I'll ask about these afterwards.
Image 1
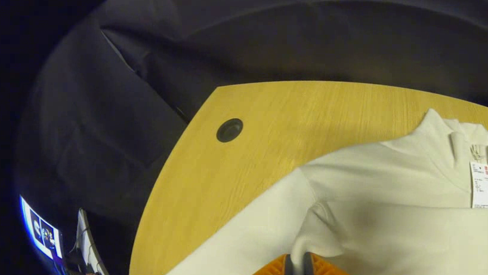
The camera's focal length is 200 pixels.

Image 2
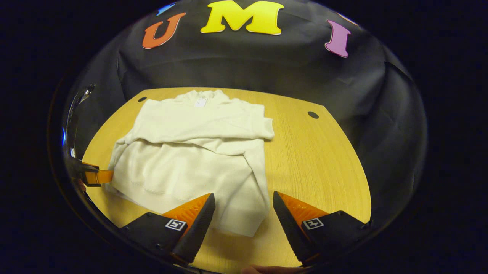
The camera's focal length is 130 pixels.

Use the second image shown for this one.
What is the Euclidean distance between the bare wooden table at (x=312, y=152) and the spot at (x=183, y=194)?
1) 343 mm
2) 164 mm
1)
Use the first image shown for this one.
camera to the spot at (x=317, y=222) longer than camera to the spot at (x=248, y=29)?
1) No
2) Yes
1)
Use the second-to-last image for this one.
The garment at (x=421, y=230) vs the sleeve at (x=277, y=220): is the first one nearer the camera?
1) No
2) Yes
2)
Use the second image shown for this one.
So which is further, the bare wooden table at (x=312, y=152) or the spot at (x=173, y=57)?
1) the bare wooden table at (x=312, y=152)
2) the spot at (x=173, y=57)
2)
